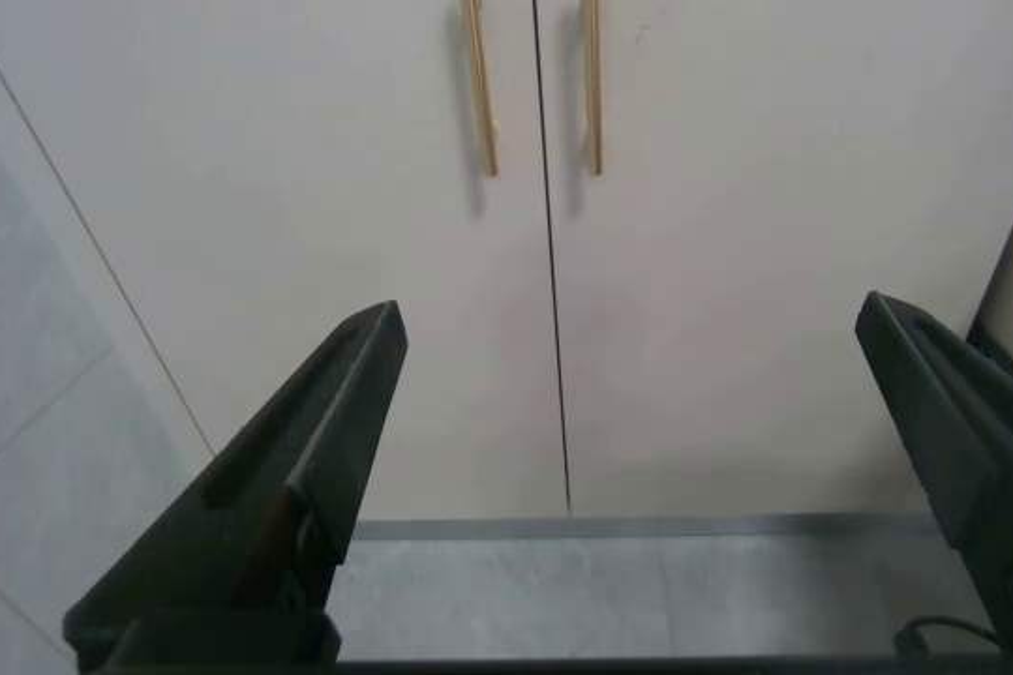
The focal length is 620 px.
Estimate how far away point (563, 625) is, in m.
0.74
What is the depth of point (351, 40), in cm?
41.9
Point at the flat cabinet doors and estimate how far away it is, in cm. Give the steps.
Location: (743, 224)
Edge pixels: (556, 257), (997, 257)
Span in pixels = 997 - 556 = 441 px
Actual span ≈ 39.1 cm
Depth = focal length × actual span / span in pixels = 620 × 39.1 / 441 = 55.0 cm
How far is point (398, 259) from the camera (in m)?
0.52
